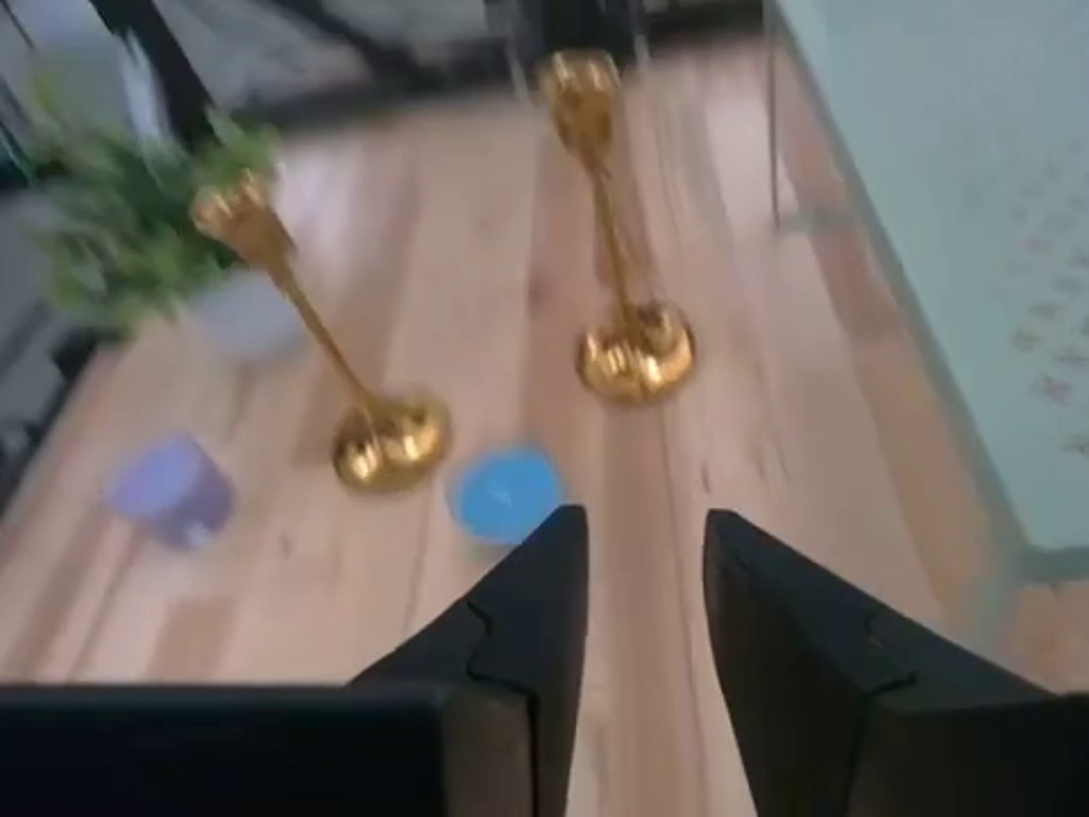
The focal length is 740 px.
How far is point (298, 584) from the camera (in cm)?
36.2
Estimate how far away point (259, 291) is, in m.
0.441
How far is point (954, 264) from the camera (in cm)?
19.5
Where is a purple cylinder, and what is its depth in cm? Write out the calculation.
Location: (171, 491)
Opposite edges: (133, 456), (212, 534)
Apparent span = √((212 - 133)² + (534 - 456)²) = 111 px
Real span ≈ 6.0 cm
Depth = focal length · real span / apparent span = 740 · 6.0 / 111 = 40.0 cm
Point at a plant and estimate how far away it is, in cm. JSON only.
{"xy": [134, 259], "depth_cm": 36.8}
